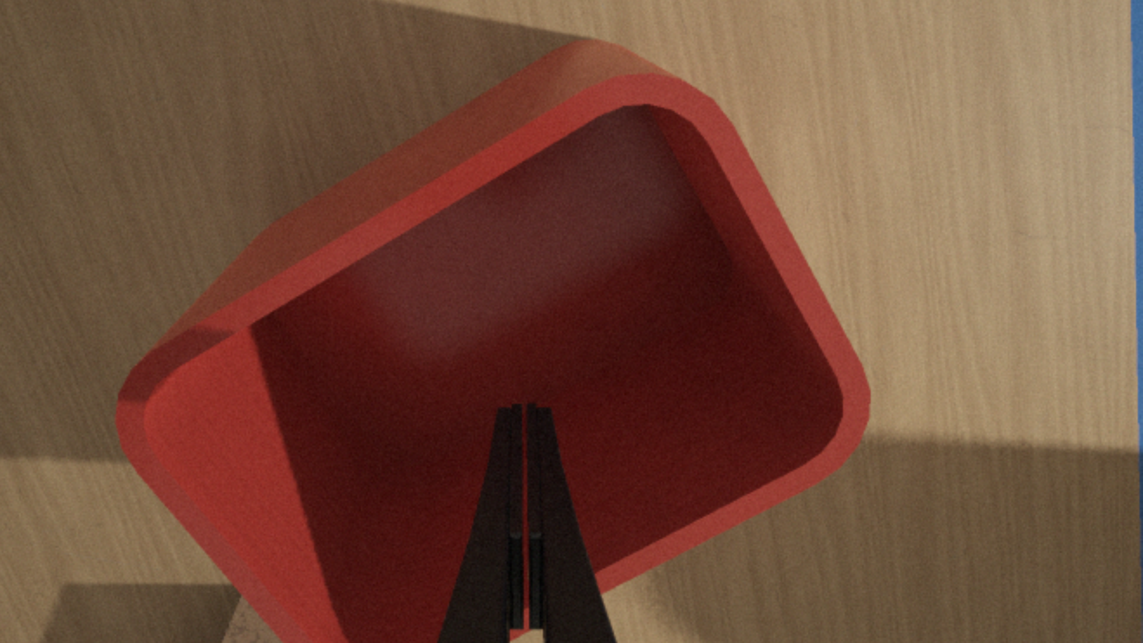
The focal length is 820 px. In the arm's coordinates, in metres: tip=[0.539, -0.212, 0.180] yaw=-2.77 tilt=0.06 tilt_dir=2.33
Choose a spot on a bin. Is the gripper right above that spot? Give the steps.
Bin: at (477, 319)
Spot straight below the gripper: (515, 268)
Offset right in the picture ≈ -0.010 m
Offset up in the picture ≈ -0.013 m
Picture right, in the arm's axes = (cos(yaw), sin(yaw)) = (cos(-2.77), sin(-2.77)) = (-0.932, -0.363)
Picture up, in the arm's axes = (-sin(yaw), cos(yaw)) = (0.363, -0.932)
Move = offset right × picture right + offset up × picture up = -0.010 × (-0.932, -0.363) + (-0.013) × (0.363, -0.932) = (0.005, 0.016) m
Target = tip + move = (0.539, -0.212) + (0.005, 0.016) = (0.544, -0.196) m
Distance to move = √(0.005² + 0.016²) = 0.017 m
Lined up (within 0.02 m)? 0.017 < 0.02, so yes
